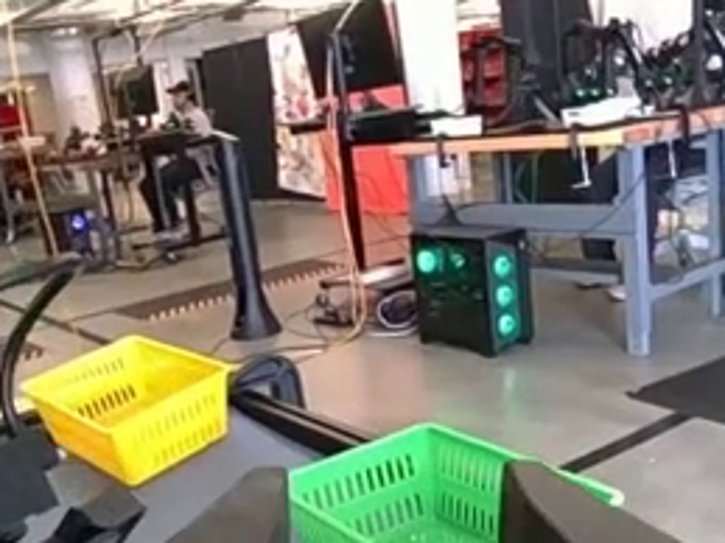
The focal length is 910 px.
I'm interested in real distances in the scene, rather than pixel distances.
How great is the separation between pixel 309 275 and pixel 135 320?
3.225 feet

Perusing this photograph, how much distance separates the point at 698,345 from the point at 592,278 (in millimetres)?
536

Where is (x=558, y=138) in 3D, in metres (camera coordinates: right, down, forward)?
(0.619, -0.418, 3.027)

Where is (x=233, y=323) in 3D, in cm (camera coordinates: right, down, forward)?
(-54.2, 22.0, 378.0)

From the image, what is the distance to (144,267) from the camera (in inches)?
194.37

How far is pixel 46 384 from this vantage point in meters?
0.72

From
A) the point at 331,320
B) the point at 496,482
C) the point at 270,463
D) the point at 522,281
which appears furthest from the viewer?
the point at 331,320

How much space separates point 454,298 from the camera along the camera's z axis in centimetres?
358.3

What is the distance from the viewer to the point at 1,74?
4.78 meters

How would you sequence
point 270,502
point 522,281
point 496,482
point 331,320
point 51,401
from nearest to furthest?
point 270,502 < point 496,482 < point 51,401 < point 522,281 < point 331,320

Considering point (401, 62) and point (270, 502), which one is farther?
point (401, 62)

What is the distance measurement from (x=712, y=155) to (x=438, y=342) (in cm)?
120.9

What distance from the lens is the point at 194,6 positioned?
5096 mm

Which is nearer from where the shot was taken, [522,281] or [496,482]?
[496,482]

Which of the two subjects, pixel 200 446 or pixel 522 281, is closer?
pixel 200 446

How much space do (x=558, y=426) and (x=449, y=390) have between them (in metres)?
0.51

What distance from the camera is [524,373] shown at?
10.587 feet

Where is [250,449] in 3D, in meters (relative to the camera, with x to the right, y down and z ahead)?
(-0.084, 0.133, 0.671)

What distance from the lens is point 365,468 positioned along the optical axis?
1.666 feet

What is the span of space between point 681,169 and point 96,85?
3073 millimetres

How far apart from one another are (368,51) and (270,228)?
1556mm

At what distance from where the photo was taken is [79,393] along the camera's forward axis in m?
0.74

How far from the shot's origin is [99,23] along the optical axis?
493.1 centimetres
